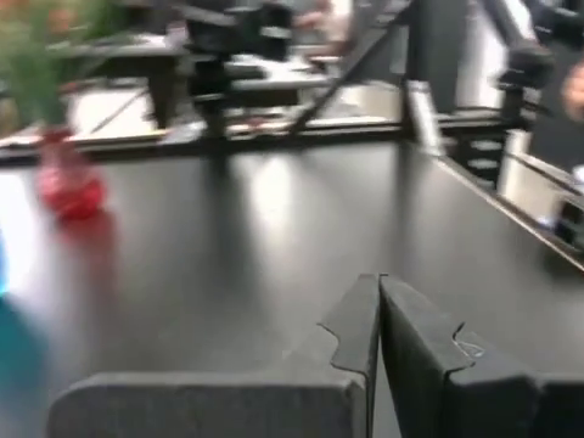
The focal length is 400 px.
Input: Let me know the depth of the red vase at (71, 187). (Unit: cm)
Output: 45.0 centimeters
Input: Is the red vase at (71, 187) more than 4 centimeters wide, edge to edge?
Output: Yes
